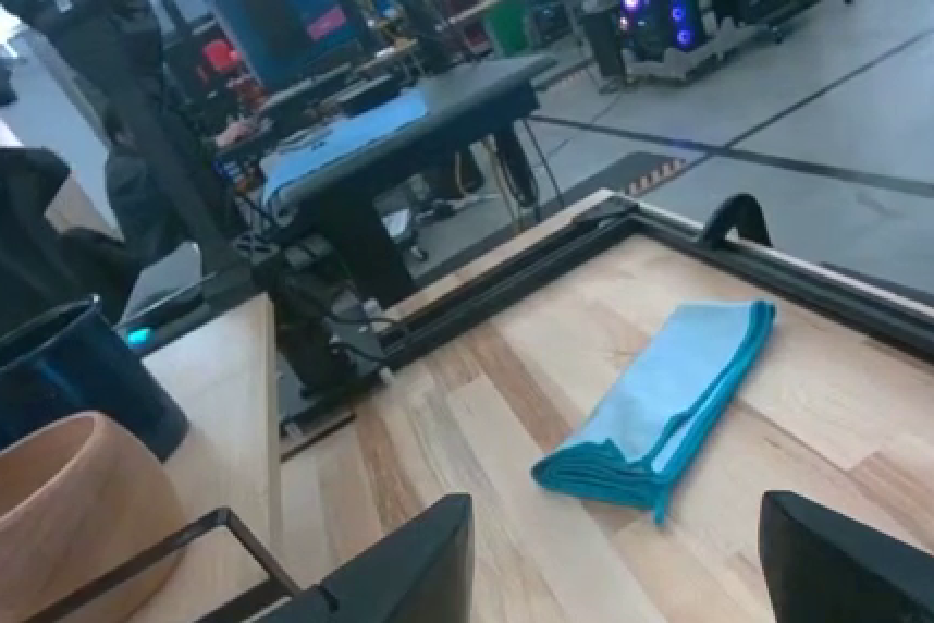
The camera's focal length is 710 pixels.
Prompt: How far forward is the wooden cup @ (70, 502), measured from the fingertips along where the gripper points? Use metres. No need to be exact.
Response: 0.14 m forward.

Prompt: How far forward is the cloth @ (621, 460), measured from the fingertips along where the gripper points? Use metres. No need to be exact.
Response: 0.31 m forward.

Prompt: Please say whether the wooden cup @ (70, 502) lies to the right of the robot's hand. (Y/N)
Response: N

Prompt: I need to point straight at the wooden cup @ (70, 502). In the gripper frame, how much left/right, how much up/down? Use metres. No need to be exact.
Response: You'd move 0.19 m to the left and 0.08 m down.

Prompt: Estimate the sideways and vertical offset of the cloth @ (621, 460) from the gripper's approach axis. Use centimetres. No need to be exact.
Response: To line the gripper up with the cloth @ (621, 460) in its own frame, it should move 3 cm to the right and 14 cm down.

